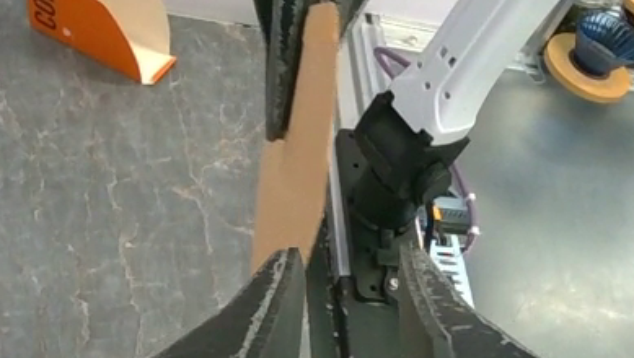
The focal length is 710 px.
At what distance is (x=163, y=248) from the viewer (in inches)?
23.90

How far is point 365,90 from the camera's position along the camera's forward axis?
803 mm

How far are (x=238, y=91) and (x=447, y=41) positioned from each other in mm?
284

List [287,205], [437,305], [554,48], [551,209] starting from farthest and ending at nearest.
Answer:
[554,48] > [551,209] > [287,205] > [437,305]

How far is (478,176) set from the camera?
0.76m

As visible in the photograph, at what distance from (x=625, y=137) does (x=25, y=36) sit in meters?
0.71

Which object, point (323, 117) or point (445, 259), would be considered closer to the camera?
point (323, 117)

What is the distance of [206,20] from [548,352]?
506mm

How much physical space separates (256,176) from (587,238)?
1.195ft

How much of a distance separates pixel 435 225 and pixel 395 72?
0.740 feet

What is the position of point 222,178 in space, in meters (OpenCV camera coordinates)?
(-0.088, -0.001, 0.671)

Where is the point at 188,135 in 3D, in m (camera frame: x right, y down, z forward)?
(-0.124, -0.042, 0.692)

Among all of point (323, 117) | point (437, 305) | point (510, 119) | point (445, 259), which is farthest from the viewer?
point (510, 119)

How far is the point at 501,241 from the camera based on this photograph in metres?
0.71

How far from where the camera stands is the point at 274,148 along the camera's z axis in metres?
0.20

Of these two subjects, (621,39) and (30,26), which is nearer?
(30,26)

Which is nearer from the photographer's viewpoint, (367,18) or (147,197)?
(147,197)

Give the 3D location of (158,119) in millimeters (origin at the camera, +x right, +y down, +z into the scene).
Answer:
(-152, -58, 693)

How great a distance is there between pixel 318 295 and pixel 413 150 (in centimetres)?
16.3

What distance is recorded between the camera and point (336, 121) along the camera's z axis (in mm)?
770

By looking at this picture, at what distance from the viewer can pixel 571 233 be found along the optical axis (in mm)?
747

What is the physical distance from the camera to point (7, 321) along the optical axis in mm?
534

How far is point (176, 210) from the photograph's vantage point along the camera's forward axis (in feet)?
2.08
